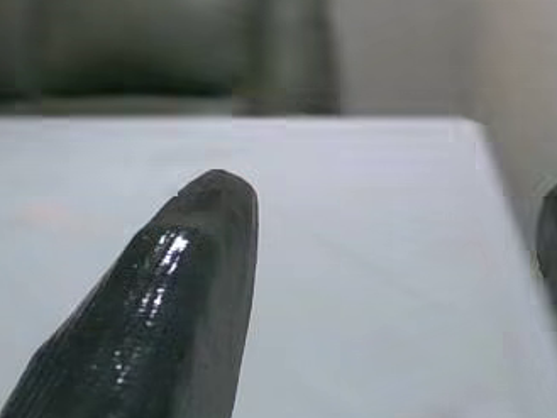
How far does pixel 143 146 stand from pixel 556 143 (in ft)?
1.673

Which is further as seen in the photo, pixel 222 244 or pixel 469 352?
pixel 469 352

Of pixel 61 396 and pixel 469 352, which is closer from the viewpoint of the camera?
pixel 61 396

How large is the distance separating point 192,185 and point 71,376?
3.8 centimetres

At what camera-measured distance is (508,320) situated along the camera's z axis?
0.377 meters

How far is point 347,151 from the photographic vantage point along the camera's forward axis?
2.560 feet

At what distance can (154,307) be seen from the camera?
0.221 ft

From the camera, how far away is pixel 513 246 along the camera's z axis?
479 millimetres

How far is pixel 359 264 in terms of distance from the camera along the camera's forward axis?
17.95 inches

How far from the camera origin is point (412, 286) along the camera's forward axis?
0.424 meters

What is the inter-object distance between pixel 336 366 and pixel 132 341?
11.44 inches

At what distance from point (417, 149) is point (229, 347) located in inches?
28.30

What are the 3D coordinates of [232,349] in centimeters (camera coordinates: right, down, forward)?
(-0.5, 1.7, 8.4)

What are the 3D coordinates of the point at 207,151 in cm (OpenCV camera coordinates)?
(-8.2, -6.7, 80.6)

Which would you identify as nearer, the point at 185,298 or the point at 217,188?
the point at 185,298

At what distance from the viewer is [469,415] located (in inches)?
11.84

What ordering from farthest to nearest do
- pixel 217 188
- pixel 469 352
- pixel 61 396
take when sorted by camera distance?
1. pixel 469 352
2. pixel 217 188
3. pixel 61 396

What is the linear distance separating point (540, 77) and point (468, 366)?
0.664 m

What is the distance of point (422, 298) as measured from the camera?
0.409 m

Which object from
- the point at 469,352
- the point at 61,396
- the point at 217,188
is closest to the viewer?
the point at 61,396

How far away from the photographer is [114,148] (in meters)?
0.833

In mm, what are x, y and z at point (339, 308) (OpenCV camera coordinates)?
(36, 58, 399)
